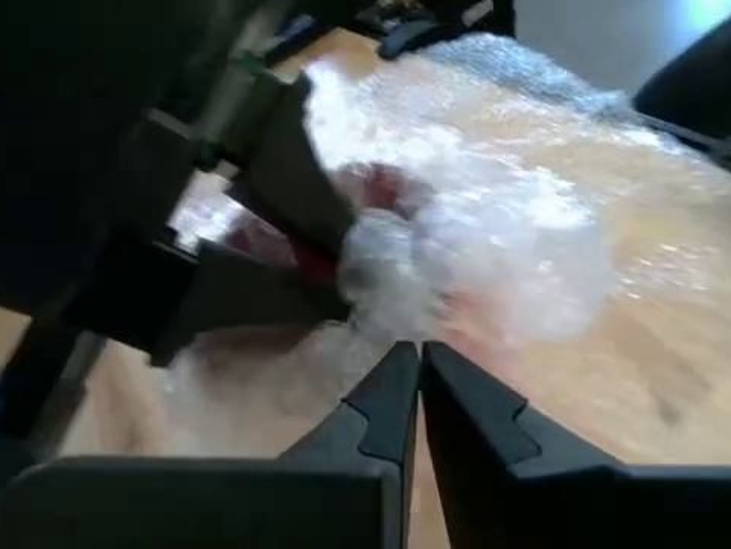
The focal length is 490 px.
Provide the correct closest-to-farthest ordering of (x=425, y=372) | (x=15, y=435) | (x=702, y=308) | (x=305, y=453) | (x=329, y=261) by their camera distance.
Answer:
(x=305, y=453), (x=425, y=372), (x=15, y=435), (x=329, y=261), (x=702, y=308)

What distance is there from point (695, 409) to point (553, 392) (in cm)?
5.2

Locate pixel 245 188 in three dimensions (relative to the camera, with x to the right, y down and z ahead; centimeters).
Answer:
(-3.4, -2.4, 14.1)

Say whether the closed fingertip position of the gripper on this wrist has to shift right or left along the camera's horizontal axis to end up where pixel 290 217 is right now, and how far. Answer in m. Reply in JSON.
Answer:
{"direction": "left", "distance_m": 0.035}

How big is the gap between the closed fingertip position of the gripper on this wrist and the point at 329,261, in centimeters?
6.2

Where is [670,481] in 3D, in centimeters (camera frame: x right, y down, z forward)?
(2.1, 1.4, 3.4)

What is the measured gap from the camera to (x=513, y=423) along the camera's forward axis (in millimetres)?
67

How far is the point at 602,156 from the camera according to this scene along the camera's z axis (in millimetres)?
283

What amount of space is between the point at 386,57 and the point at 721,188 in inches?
11.52

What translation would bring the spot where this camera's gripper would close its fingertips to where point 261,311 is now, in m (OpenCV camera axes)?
(-0.043, -0.009, 0.038)

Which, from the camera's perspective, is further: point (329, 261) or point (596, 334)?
point (596, 334)

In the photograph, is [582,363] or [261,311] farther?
[582,363]

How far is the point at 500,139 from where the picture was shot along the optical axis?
1.046 feet

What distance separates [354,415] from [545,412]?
0.157 metres

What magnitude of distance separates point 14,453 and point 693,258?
26.7 centimetres

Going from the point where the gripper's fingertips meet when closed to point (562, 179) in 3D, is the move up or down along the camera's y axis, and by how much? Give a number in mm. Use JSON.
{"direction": "up", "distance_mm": 75}

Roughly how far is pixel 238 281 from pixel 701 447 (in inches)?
6.92

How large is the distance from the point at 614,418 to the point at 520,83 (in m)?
0.252

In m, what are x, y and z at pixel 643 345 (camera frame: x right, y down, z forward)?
(0.119, 0.030, 0.208)

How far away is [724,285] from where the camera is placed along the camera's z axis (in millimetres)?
213

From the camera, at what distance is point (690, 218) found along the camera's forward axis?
0.784 ft

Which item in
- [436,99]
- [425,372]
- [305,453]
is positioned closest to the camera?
[305,453]

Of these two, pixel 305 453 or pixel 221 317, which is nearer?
pixel 305 453

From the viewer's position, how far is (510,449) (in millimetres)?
60

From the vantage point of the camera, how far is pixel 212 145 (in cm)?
13.5

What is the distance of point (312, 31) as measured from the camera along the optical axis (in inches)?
20.44

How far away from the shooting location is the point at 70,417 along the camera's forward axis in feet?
0.465
